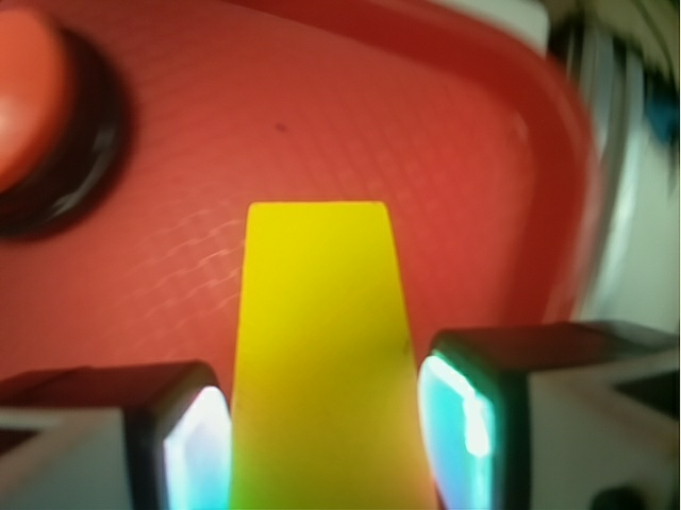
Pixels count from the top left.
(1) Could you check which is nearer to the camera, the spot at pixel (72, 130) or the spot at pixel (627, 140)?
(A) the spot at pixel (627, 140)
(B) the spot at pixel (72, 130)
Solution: B
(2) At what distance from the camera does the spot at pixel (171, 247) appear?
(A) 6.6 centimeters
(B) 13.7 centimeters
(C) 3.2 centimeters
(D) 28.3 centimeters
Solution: B
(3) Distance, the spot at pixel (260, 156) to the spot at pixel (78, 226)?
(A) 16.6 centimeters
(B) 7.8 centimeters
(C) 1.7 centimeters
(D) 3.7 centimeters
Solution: B
